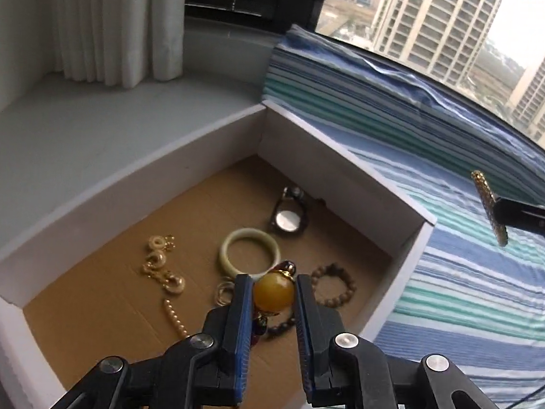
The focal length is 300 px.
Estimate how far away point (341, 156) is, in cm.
40.2
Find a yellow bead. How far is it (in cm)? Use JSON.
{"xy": [274, 289], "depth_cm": 11.6}
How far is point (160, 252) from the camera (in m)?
0.35
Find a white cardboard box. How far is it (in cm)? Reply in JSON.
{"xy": [355, 191], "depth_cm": 41.5}
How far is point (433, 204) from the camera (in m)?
0.54
